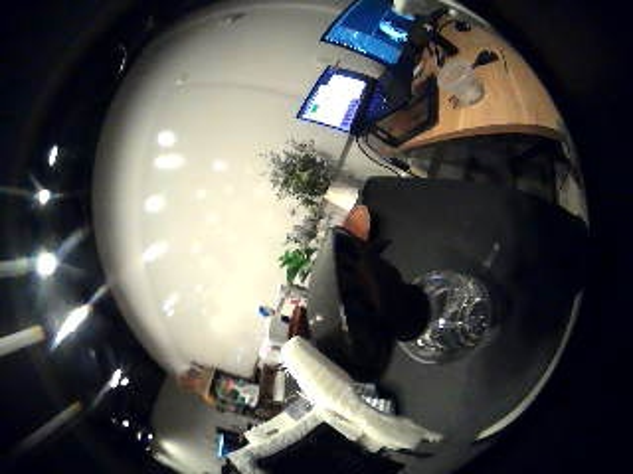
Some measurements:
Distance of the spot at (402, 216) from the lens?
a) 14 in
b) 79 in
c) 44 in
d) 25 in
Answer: a
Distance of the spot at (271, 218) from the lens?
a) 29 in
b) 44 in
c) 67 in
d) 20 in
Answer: a
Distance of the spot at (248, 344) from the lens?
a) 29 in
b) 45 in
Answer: b
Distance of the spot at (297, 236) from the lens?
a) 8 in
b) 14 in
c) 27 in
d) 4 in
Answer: c
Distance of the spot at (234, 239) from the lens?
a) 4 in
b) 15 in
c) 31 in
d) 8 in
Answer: c
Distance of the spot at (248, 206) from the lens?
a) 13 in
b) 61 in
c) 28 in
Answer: c
